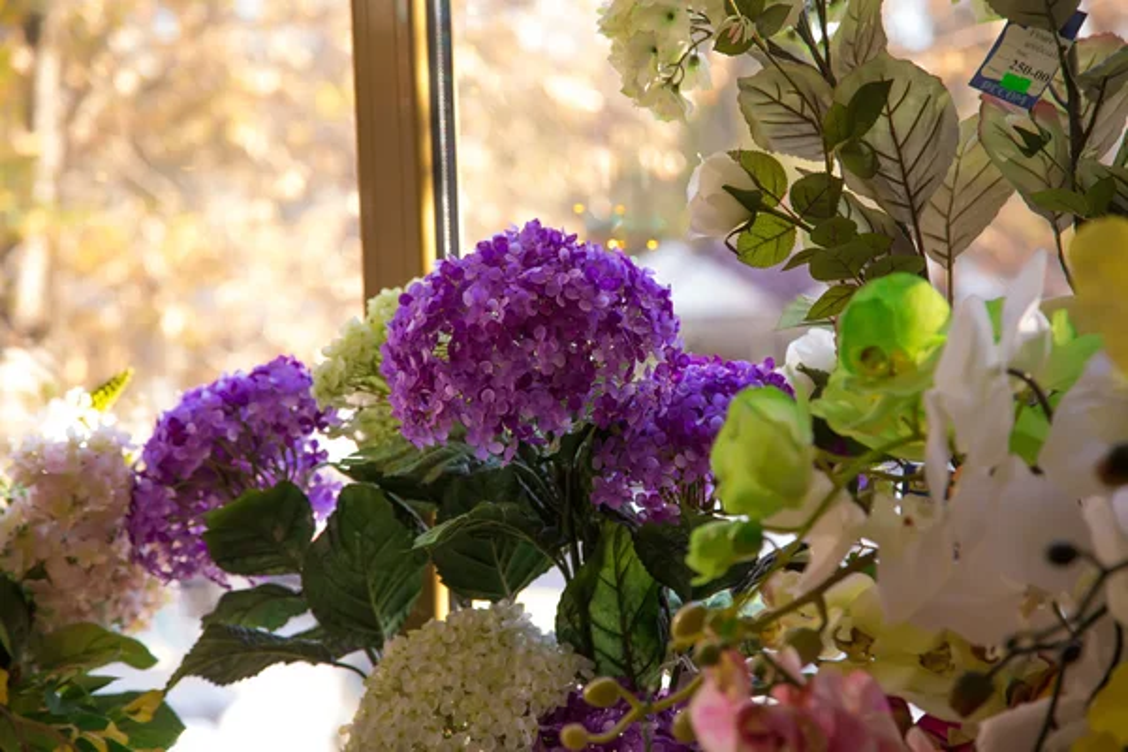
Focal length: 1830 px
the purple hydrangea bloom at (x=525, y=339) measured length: 16 centimetres
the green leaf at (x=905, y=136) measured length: 8 centimetres
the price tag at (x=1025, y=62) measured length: 6 centimetres
